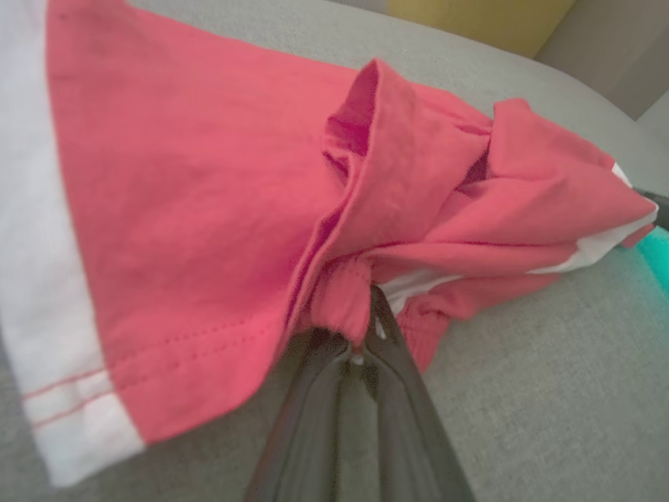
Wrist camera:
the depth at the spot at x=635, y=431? It's about 14.7 cm away.
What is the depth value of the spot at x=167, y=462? The depth is 8.5 cm.
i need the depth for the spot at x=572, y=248 It's 14.0 cm away.
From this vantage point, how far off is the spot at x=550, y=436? It's about 12.8 cm away.
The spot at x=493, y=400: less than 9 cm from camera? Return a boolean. False
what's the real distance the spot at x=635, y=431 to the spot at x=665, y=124 92.6 cm or so.
